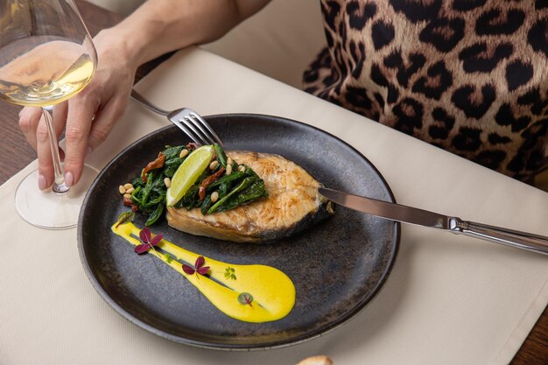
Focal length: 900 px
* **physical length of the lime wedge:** 62 mm
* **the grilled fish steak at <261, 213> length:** 127 mm
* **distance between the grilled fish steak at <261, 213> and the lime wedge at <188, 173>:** 69 mm
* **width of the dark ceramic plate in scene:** 256 mm
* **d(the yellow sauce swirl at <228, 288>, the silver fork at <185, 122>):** 180 mm
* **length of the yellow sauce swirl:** 153 mm
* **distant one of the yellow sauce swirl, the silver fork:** the silver fork
